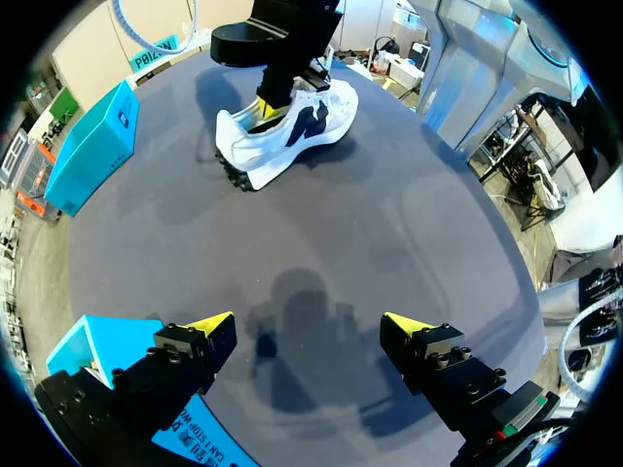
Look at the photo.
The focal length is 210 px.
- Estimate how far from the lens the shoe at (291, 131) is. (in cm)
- 25.2 cm
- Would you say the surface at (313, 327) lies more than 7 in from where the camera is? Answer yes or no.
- yes
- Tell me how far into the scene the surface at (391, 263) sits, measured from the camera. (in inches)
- 10.5 in
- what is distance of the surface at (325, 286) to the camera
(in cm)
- 25.5 cm
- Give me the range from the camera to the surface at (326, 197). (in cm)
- 29.6 cm
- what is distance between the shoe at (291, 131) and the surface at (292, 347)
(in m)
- 0.281 m
